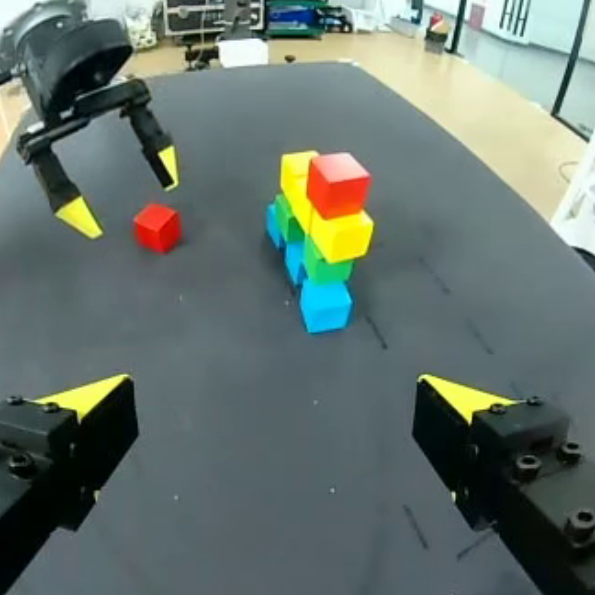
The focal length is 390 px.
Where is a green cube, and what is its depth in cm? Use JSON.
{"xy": [324, 272], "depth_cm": 27.6}
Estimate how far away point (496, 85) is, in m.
3.224
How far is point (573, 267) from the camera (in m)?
0.360
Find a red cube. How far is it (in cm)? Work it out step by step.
Pixel: (157, 223)
Edge pixels: (157, 204), (157, 250)
Span in the image = 250 − 204 = 46 px
Actual span ≈ 4.2 cm
Depth = focal length × actual span ÷ span in the image = 390 × 4.2 ÷ 46 = 35.6 cm
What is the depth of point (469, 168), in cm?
49.1
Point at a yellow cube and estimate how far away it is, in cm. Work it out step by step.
Pixel: (340, 239)
Edge pixels: (309, 235), (369, 237)
Span in the image = √((369 − 309)² + (237 − 235)²) = 60 px
Actual span ≈ 4.2 cm
Depth = focal length × actual span ÷ span in the image = 390 × 4.2 ÷ 60 = 27.3 cm
